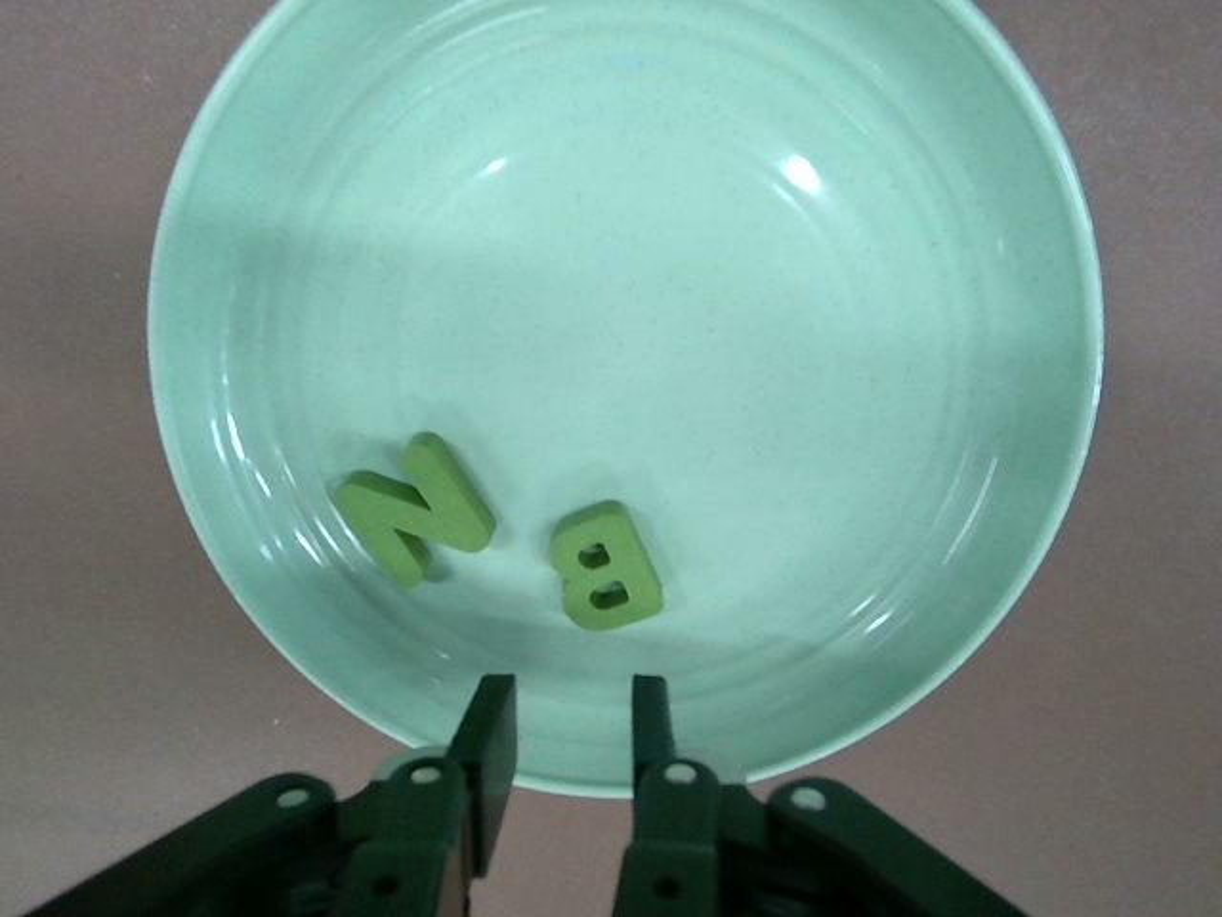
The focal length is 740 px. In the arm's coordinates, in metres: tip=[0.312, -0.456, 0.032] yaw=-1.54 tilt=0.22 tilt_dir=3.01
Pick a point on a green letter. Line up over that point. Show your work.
Green letter: pixel (613, 587)
Going straight down, the gripper lands at: (582, 658)
Gap right in the image ≈ 0.009 m
Gap up in the image ≈ 0.021 m
Image right, in the arm's axes = (cos(yaw), sin(yaw)) = (cos(-1.54), sin(-1.54)) = (0.031, -1.000)
Image up, in the arm's axes = (-sin(yaw), cos(yaw)) = (1.000, 0.031)
Move = gap right × image right + gap up × image up = 0.009 × (0.031, -1.000) + 0.021 × (1.000, 0.031) = (0.021, -0.008) m
New position = tip + move = (0.312, -0.456) + (0.021, -0.008) = (0.333, -0.464) m
Length of the move = √(0.021² + (-0.008)²) = 0.022 m
Lined up to begin with (within 0.02 m)? 0.022 ≥ 0.02, so no
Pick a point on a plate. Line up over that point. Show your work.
Plate: pixel (736, 276)
Going straight down, the gripper lands at: (582, 658)
Gap right in the image ≈ 0.038 m
Gap up in the image ≈ 0.098 m
Image right, in the arm's axes = (cos(yaw), sin(yaw)) = (cos(-1.54), sin(-1.54)) = (0.031, -1.000)
Image up, in the arm's axes = (-sin(yaw), cos(yaw)) = (1.000, 0.031)
Move = gap right × image right + gap up × image up = 0.038 × (0.031, -1.000) + 0.098 × (1.000, 0.031) = (0.099, -0.035) m
New position = tip + move = (0.312, -0.456) + (0.099, -0.035) = (0.411, -0.491) m
Length of the move = √(0.099² + (-0.035)²) = 0.105 m
Lined up to begin with (within 0.02 m)? 0.105 ≥ 0.02, so no
